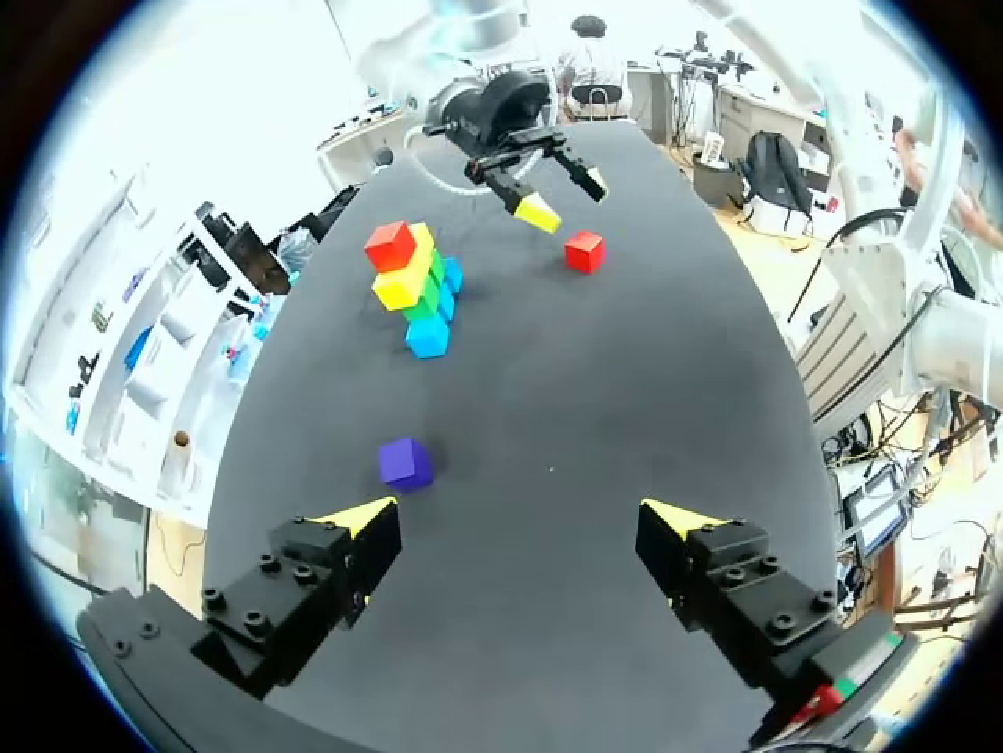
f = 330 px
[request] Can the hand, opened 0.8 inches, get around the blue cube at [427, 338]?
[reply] No.
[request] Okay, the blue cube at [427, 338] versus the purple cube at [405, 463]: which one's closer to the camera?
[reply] Closer: the purple cube
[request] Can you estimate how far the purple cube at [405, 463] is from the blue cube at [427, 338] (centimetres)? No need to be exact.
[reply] The distance is about 12 centimetres.
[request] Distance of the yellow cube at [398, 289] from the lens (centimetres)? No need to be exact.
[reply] The yellow cube at [398, 289] sits about 25 centimetres away.
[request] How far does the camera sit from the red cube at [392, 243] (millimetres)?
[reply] About 230 millimetres from the camera.
